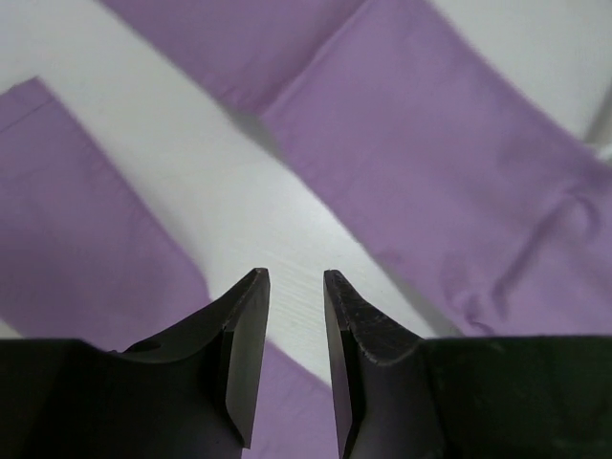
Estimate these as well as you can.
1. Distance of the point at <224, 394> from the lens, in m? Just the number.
0.079
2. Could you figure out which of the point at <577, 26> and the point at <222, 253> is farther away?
point at <577, 26>
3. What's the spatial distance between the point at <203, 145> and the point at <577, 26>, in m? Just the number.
0.376
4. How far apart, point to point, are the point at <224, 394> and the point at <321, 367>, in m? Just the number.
0.259
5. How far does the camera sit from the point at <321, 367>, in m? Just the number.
0.322
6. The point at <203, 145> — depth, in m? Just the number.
0.286
